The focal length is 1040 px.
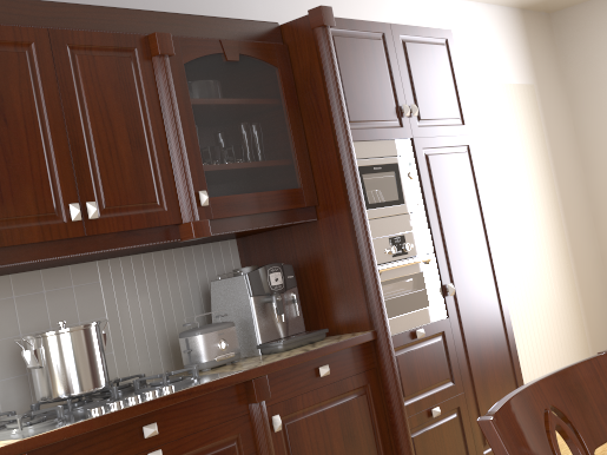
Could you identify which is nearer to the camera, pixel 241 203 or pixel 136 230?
pixel 136 230

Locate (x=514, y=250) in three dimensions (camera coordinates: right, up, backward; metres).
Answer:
(1.23, -0.13, -6.00)

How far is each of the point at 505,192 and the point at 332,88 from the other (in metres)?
2.43

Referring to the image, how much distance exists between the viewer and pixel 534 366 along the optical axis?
5938 mm

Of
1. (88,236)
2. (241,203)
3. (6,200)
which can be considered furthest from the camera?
(241,203)

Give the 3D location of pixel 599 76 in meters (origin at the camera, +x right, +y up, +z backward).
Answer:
(1.96, 1.01, -6.75)

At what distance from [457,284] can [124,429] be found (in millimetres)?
1861

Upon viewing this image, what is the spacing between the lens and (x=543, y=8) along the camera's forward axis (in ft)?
22.1

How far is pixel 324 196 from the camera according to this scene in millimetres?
3956

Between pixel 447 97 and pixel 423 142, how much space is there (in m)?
0.33

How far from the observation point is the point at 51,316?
140 inches

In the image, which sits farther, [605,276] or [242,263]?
[605,276]

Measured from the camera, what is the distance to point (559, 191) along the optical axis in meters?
6.58

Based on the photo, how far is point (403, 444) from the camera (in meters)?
3.83

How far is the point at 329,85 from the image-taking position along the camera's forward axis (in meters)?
3.87

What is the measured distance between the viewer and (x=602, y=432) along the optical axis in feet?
3.69

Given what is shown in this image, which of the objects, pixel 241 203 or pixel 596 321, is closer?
pixel 241 203

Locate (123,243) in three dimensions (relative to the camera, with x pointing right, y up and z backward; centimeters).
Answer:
(-55, -5, -326)

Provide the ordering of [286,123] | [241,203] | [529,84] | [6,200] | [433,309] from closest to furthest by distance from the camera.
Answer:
1. [6,200]
2. [241,203]
3. [286,123]
4. [433,309]
5. [529,84]

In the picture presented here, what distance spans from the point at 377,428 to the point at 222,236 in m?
0.90

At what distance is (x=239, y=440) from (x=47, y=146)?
1070 millimetres

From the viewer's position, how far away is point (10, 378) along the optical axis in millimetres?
3405

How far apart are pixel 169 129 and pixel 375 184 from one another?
98cm
